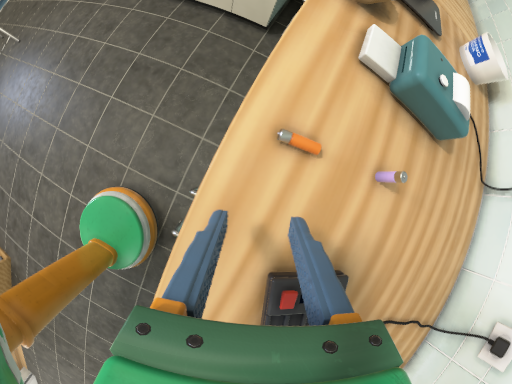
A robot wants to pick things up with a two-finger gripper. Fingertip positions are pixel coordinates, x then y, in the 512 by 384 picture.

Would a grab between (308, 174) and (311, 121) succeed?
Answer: Yes

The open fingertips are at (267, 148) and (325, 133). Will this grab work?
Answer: No

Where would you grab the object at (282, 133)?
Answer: [[293, 157], [301, 128]]

